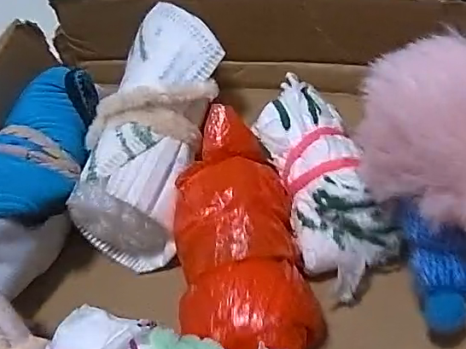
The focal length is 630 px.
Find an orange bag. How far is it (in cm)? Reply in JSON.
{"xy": [248, 295], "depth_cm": 17.0}
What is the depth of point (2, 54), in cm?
23.7
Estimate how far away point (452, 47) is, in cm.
14.8
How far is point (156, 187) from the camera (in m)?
0.199
